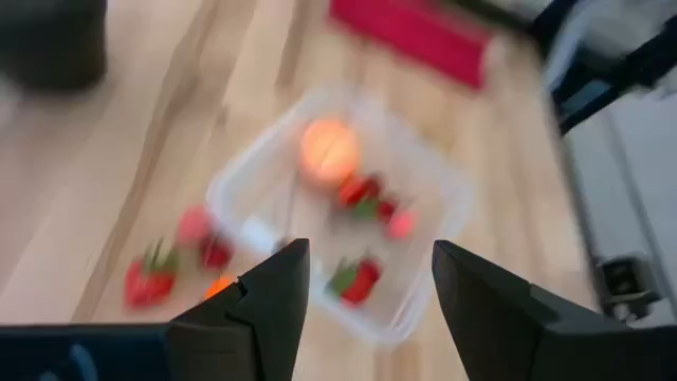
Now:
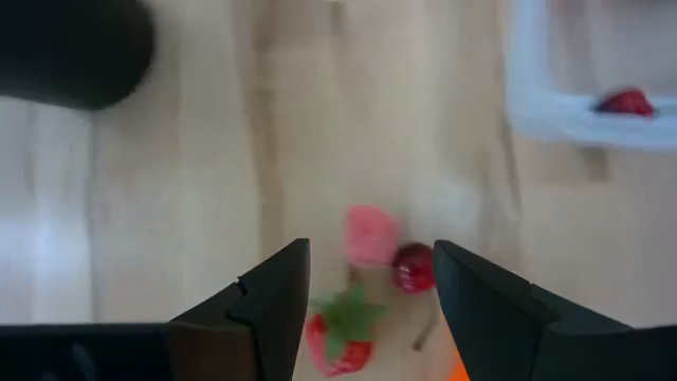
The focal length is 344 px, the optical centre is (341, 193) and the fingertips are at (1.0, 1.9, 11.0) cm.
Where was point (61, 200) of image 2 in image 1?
out of view
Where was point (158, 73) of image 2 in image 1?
[98, 89]
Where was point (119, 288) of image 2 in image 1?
out of view
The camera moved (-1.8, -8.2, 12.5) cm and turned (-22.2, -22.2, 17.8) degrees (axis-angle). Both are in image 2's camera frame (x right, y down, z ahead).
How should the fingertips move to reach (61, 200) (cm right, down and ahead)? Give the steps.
In image 1: out of view, so can't triangulate
Estimated depth ≈ 21.4 cm
Right of the camera ≈ -17.7 cm
Down from the camera ≈ 0.4 cm
From the fingertips = (right, down, depth) - fingertips = (-17.7, 0.4, 21.4) - (1.0, 1.9, 11.0) = (-18.7, -1.5, 10.4) cm
If I closed now, would that point be between the fingertips? no
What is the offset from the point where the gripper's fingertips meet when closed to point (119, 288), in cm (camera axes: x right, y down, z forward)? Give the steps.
In image 1: out of view, so can't triangulate
Estimated depth ≈ 20.2 cm
Right of the camera ≈ -13.2 cm
Down from the camera ≈ 5.6 cm
From the fingertips = (right, down, depth) - fingertips = (-13.2, 5.6, 20.2) - (1.0, 1.9, 11.0) = (-14.2, 3.7, 9.2) cm
If I closed now, would that point be between the fingertips? no
